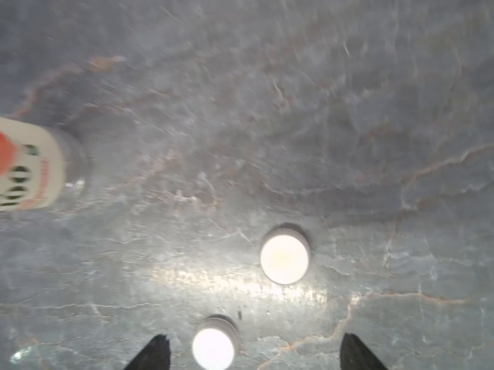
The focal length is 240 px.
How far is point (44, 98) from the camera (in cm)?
21.9
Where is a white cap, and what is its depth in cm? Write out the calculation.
Pixel: (286, 247)
Edges: (260, 256), (309, 256)
Size in the image = 309 - 260 = 49 px
True size ≈ 3.7 cm
Distance from the camera = focal length · true size / size in the image = 240 · 3.7 / 49 = 18.1 cm
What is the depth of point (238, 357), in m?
0.214
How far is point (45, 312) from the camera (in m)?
0.245
